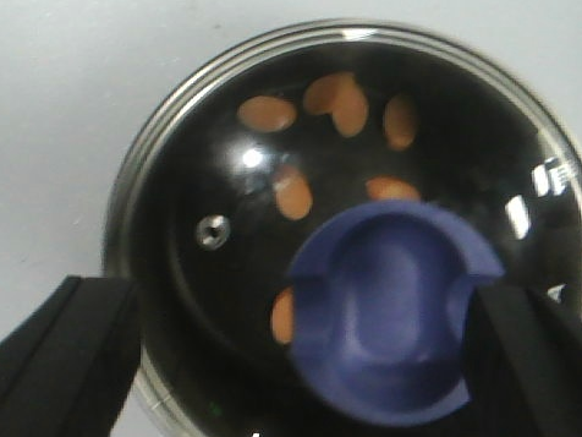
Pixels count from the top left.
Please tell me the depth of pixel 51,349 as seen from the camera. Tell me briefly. 0.088 metres.
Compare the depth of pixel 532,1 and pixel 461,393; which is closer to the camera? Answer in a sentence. Pixel 461,393 sits closer.
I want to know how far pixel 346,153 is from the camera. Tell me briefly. Estimated at 0.276 metres.
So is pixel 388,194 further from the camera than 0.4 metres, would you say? no
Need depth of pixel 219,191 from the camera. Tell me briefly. Roughly 0.279 metres from the viewpoint.
